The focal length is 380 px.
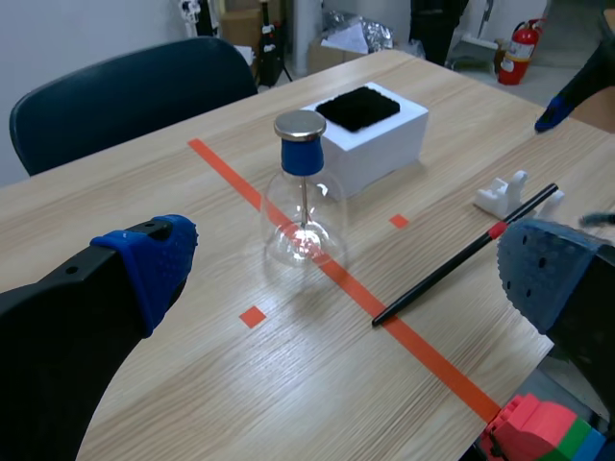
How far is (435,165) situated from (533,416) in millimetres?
362

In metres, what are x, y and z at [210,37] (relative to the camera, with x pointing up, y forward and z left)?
(0.375, 0.705, 0.188)

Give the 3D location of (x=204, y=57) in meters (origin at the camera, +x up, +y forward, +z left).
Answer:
(0.332, 0.690, 0.196)

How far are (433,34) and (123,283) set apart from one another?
2838mm

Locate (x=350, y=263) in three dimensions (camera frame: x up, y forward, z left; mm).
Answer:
(-30, 424, -44)

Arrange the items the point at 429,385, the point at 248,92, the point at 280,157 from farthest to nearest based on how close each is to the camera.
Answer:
the point at 248,92
the point at 280,157
the point at 429,385

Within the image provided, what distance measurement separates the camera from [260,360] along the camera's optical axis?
344 millimetres

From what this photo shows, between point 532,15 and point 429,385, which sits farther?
point 532,15

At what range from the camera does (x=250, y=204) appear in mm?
490

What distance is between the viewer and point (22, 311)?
58 mm

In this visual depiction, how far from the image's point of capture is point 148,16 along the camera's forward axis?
1531mm

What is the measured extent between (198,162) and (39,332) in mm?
517

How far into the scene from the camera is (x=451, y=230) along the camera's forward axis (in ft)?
1.52

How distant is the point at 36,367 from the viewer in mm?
61

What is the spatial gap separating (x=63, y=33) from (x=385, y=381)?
1476mm

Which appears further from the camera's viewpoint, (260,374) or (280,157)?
(280,157)

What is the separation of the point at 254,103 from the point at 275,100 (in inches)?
1.51

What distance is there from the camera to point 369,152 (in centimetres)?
47.5

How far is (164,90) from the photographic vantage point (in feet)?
2.15

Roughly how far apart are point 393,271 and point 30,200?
47.2cm

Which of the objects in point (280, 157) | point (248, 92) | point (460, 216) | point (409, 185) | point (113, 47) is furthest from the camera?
point (113, 47)

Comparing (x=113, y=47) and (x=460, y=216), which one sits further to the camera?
(x=113, y=47)

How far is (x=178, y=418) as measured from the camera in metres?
0.31
